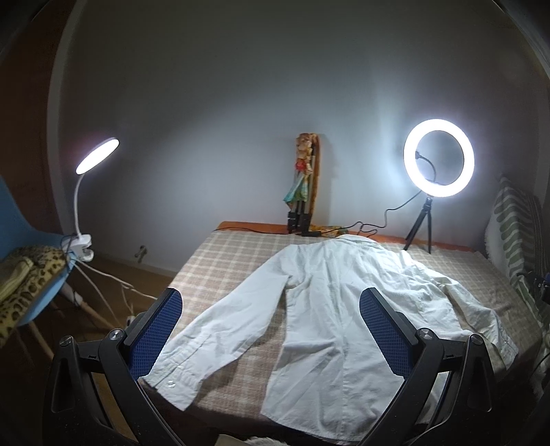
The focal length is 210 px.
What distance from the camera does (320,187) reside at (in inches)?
27.61

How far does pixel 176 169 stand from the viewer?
73.9cm

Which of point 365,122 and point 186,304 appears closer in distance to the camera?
point 186,304

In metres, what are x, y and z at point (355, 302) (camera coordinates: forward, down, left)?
(0.396, 0.156, -0.174)

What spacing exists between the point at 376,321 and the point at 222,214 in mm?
751

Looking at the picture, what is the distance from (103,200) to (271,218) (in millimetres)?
908

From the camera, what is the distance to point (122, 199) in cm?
83.4

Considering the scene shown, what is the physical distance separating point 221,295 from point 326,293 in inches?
8.96

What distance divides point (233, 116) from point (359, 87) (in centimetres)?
43.6

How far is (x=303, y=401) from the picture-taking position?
228mm

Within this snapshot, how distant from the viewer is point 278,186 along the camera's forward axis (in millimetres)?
718

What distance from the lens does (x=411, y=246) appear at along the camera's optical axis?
0.666 metres

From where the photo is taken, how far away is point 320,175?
0.685 metres

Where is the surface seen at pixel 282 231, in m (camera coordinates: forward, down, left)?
(0.720, 0.013, -0.034)

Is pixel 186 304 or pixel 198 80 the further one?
pixel 198 80

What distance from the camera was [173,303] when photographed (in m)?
0.097

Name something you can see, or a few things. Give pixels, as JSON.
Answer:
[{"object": "ring light", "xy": [439, 158]}]

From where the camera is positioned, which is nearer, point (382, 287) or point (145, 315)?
point (145, 315)
